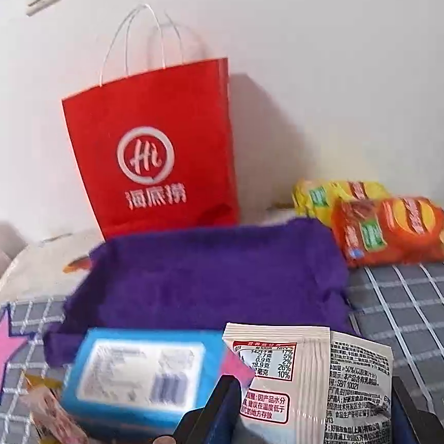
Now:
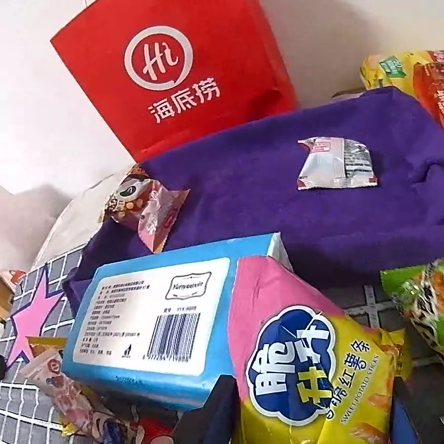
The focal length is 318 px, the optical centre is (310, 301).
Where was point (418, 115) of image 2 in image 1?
[329, 246]
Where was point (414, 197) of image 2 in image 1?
[317, 310]
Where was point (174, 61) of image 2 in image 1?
[158, 163]
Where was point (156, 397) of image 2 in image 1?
[148, 429]
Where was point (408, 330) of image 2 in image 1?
hidden
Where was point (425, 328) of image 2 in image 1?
hidden
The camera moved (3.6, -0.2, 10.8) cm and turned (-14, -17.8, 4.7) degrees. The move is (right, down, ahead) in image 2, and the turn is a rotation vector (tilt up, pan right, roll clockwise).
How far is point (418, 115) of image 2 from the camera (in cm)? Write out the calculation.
In image 1: (329, 246)
Lens distortion: too large to triangulate
Depth ≈ 22.8 cm
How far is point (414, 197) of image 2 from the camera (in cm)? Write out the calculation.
In image 1: (317, 310)
Lens distortion: too large to triangulate
Depth ≈ 21.5 cm
